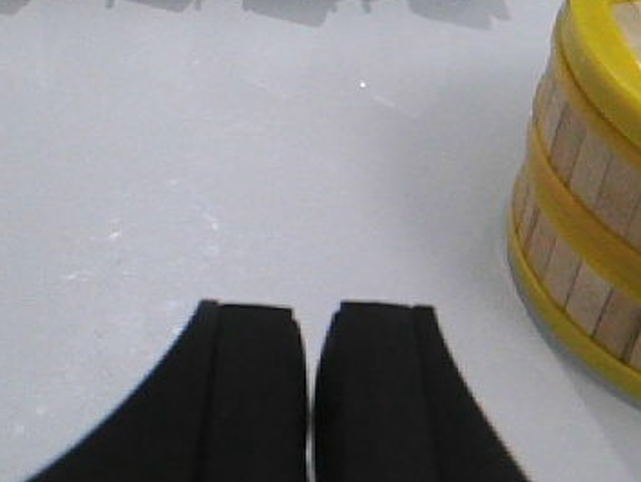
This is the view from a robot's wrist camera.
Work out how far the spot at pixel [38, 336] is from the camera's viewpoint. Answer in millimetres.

Maybe 420 millimetres.

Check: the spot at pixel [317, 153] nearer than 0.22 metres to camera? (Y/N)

N

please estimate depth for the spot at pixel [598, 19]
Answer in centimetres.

Estimated at 37 centimetres.

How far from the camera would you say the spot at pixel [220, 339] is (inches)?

Around 4 inches.

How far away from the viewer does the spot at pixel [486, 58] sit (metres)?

It's about 0.60 metres away.

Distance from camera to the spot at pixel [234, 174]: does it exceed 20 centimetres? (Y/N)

Y

